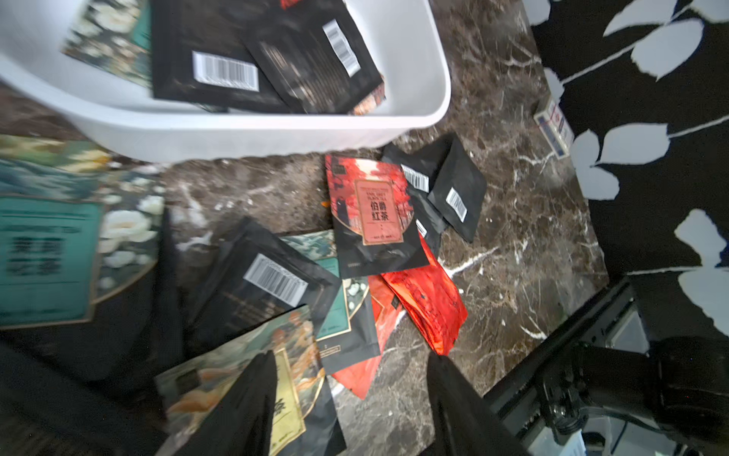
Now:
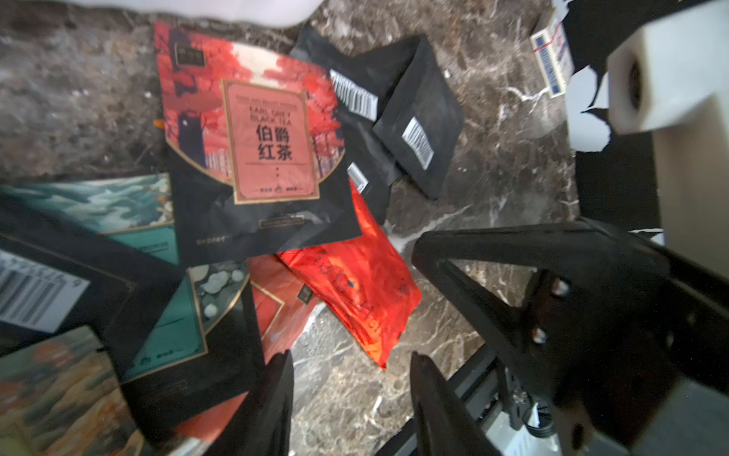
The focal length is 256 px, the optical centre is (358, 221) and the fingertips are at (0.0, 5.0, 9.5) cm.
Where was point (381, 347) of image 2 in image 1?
[442, 346]
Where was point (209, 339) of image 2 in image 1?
[351, 322]
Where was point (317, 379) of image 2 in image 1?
[402, 364]
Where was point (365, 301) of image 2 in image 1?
[432, 309]
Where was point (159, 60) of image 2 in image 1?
[327, 173]
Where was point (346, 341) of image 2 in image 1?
[419, 340]
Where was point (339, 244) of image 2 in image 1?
[414, 270]
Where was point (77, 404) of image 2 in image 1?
[301, 346]
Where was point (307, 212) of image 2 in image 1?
[397, 250]
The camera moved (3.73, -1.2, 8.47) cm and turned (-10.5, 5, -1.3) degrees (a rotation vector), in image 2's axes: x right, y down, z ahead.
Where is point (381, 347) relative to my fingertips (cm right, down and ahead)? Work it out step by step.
Match in image 1: (442, 346)
Lens distortion: small
With the camera's turn undone = (442, 346) rotated by (10.5, -5, 1.3) degrees = (411, 291)
Disparity in y = 291 - 347 = -56 px
Pixels from centre = 291 - 221 = 70 px
Depth = (focal length * move down - pixels from centre * move ahead) / disparity = (256 * (-1.2) - 70 * 8.47) / (-56) = (-307.2 - 592.9) / (-56) = -900.1 / (-56) = 16.1 cm
Right of the camera: about 1.5 cm
Down from the camera: about 7.4 cm
From the fingertips = (right, down, depth) - fingertips = (1.5, 7.4, 16.1) - (0.0, 5.0, 9.5) = (1.5, 2.4, 6.6) cm
Would the fingertips close on that exact spot? no
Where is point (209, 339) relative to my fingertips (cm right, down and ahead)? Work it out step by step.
Match in image 1: (351, 322)
Lens distortion: small
With the camera's turn undone = (351, 322) rotated by (10.5, -5, 1.3) degrees = (328, 271)
Disparity in x = 328 - 209 = 119 px
Pixels from centre = 328 - 358 = -30 px
Depth = (focal length * move right - pixels from centre * move ahead) / disparity = (256 * 3.73 - (-30) * 8.47) / 119 = (954.88 - (-254.1)) / 119 = 1208.98 / 119 = 10.2 cm
Right of the camera: about -5.9 cm
Down from the camera: about 4.4 cm
From the fingertips = (right, down, depth) - fingertips = (-5.9, 4.4, 10.2) - (0.0, 5.0, 9.5) = (-5.9, -0.6, 0.7) cm
Would the fingertips close on that exact spot? no
